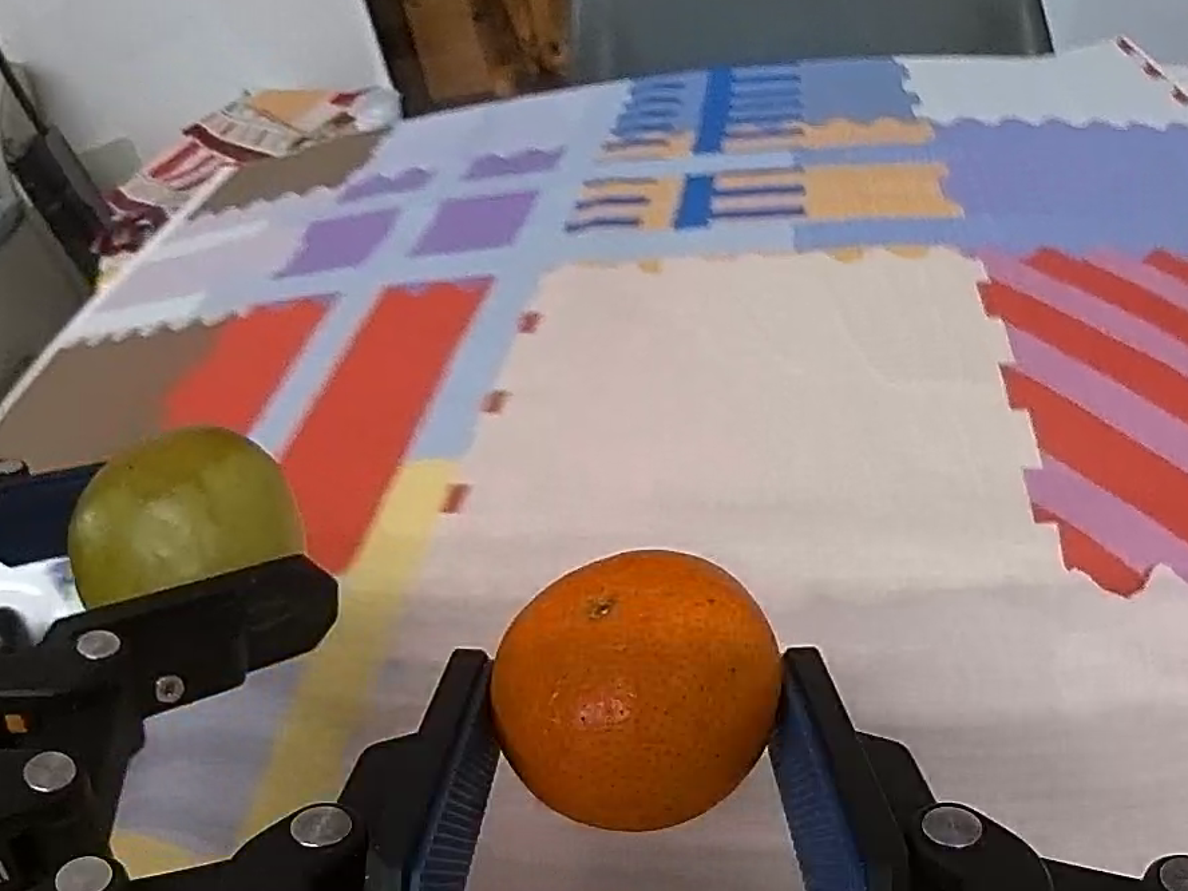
**Give the position of the mandarin in the camera frame (x right, y down, z forward), in mm.**
[0, 28, 96]

